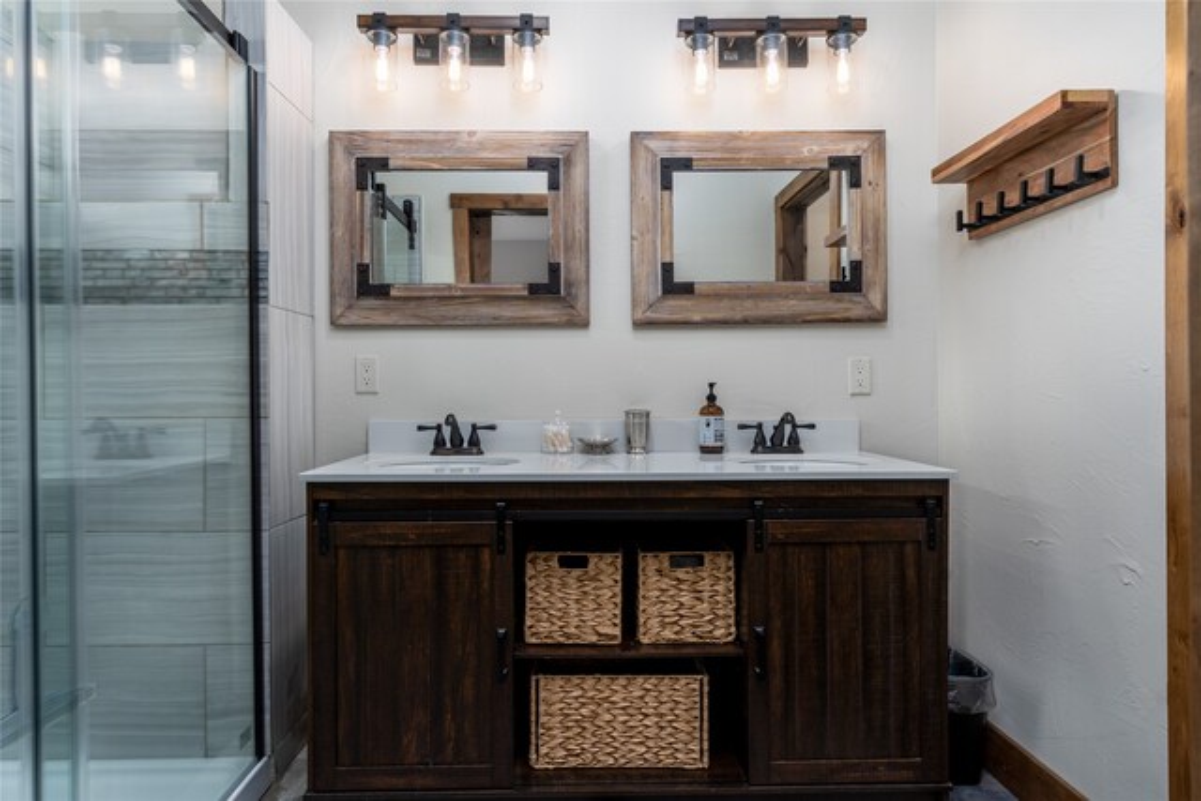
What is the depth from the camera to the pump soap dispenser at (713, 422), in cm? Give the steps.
Edge pixels: (712, 382), (711, 454)
Physical size parallel to the image plane ≈ 22.1 cm
Apparent size = √((712 − 711)² + (454 − 382)²) = 72 px
Focal length ≈ 750 px
Distance from the camera = focal length × physical size ÷ apparent size = 750 × 22.1 ÷ 72 = 230.2 cm
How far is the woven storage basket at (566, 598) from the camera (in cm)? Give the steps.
Edge pixels: (524, 598), (622, 598)
Physical size parallel to the image plane ≈ 24.2 cm
Apparent size = 622 − 524 = 98 px
Distance from the camera = focal length × physical size ÷ apparent size = 750 × 24.2 ÷ 98 = 185.2 cm
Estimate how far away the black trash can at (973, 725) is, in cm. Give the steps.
Edge pixels: (968, 654), (968, 785)
Physical size parallel to the image plane ≈ 34.1 cm
Apparent size = 785 − 654 = 131 px
Distance from the camera = focal length × physical size ÷ apparent size = 750 × 34.1 ÷ 131 = 195.2 cm
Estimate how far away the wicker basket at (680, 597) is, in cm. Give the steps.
Edge pixels: (636, 597), (736, 597)
Physical size parallel to the image plane ≈ 24.4 cm
Apparent size = 736 − 636 = 100 px
Distance from the camera = focal length × physical size ÷ apparent size = 750 × 24.4 ÷ 100 = 183.0 cm
